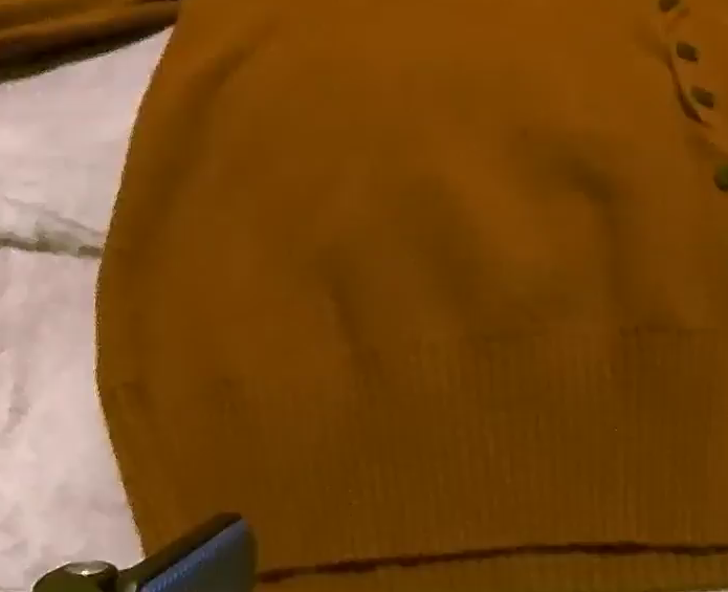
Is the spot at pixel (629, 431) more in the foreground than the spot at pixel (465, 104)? yes
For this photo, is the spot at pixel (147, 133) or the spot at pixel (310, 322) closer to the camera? spot at pixel (310, 322)
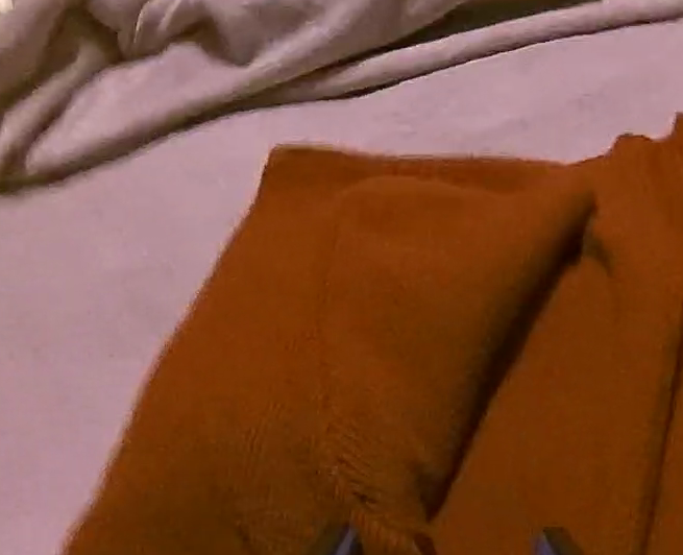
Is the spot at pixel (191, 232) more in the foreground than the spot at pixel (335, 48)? yes
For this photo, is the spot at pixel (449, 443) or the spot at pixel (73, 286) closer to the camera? spot at pixel (449, 443)
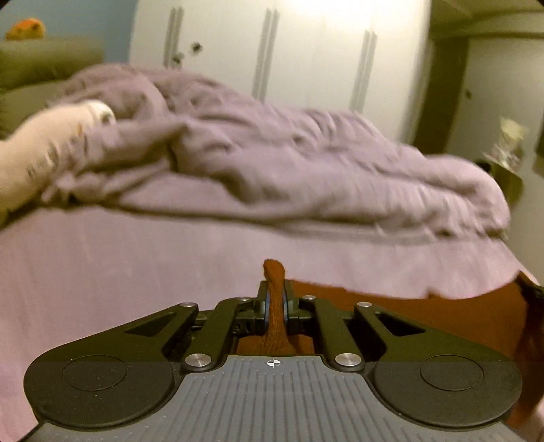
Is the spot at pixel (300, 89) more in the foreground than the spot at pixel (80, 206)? no
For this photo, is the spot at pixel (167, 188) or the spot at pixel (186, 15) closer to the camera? spot at pixel (167, 188)
